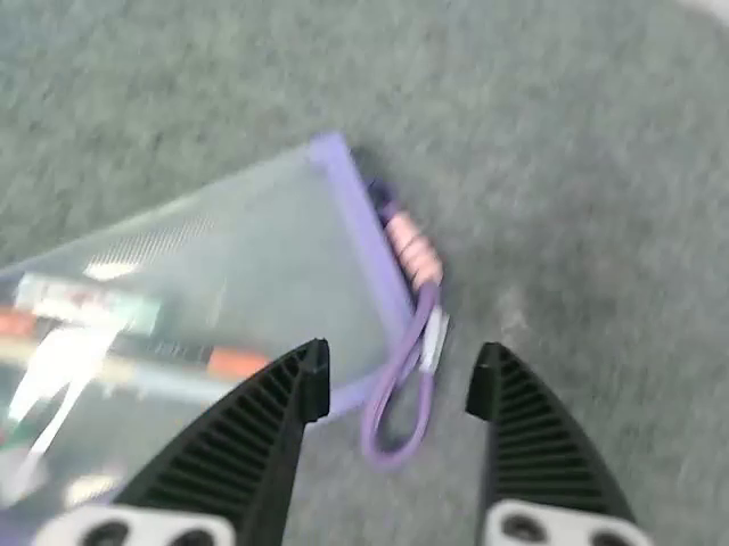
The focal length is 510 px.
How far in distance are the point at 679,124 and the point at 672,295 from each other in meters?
0.098

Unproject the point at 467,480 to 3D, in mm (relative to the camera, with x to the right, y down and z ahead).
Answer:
(46, 103, 256)

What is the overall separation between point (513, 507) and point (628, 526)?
0.057 ft

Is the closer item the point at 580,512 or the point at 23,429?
the point at 580,512

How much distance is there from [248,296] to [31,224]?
10.7 centimetres

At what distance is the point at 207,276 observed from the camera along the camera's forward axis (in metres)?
0.252

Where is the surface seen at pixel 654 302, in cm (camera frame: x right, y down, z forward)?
(15.0, 1.5, 27.7)

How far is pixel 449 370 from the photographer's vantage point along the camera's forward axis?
260 millimetres

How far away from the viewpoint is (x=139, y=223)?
0.824 ft

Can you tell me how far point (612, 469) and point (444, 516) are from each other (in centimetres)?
9.1

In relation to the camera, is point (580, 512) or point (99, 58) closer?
point (580, 512)

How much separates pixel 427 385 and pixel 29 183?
21.6cm

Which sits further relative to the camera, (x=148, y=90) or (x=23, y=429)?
(x=148, y=90)

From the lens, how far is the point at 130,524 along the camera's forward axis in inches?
2.76

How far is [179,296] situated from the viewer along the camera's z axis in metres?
0.250

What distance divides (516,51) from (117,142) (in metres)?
0.216

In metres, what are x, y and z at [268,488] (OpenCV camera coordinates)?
(-0.018, 0.036, 0.085)

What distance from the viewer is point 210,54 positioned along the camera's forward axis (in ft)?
0.872

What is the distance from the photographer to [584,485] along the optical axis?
8.3 cm

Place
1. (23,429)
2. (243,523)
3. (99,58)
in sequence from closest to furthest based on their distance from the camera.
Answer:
1. (243,523)
2. (23,429)
3. (99,58)

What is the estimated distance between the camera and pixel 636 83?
0.293 m

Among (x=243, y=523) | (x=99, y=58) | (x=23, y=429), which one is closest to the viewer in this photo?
(x=243, y=523)

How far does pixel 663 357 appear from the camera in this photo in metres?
0.274
